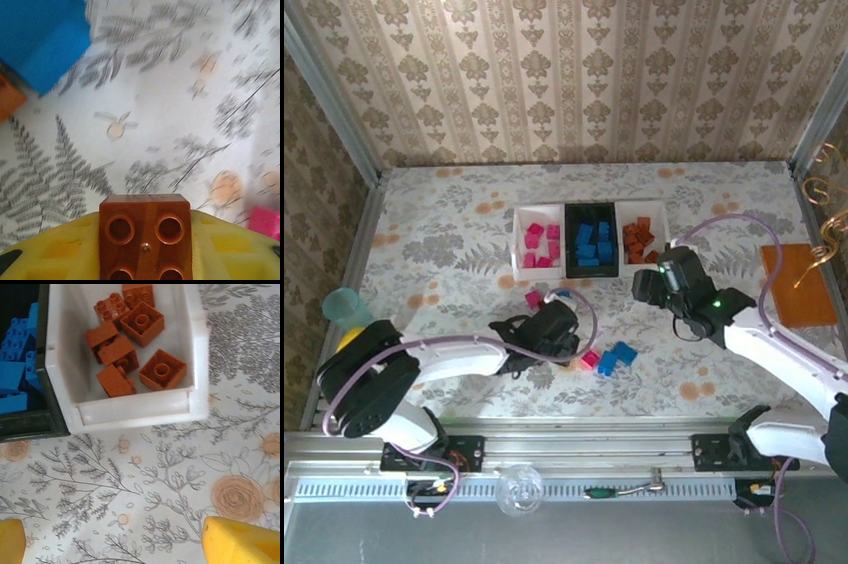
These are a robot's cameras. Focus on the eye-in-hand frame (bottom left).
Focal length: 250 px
Q1. The black tray seen at column 0, row 431 sideways from the fingers: how far, in cm?
A1. 10.7 cm left.

Q2. What is the Euclidean distance from the gripper fingertips to the orange-brick tray seen at column 134, row 411, in cm?
A2. 12.8 cm.

Q3. What distance separates the black tray seen at column 0, row 431 from the camera, in cm?
A3. 24.0 cm.

